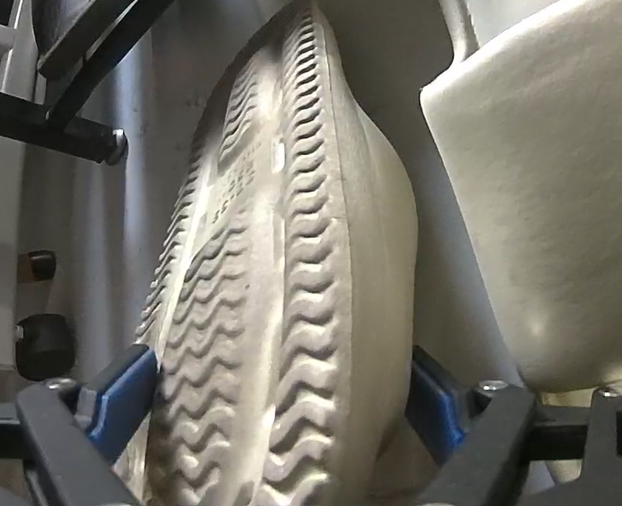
- What's the distance to the spot at (215, 426) from the camera position?
A. 6.4 inches B. 4.2 inches
- B
- I'd like the distance from the camera to the spot at (539, 417).
A. 2.1 inches B. 3.5 inches C. 1.2 inches
- B
- Identify whichever of the spot at (297, 121) and the spot at (81, 301) lies farther from the camera.
A. the spot at (81, 301) B. the spot at (297, 121)
- A
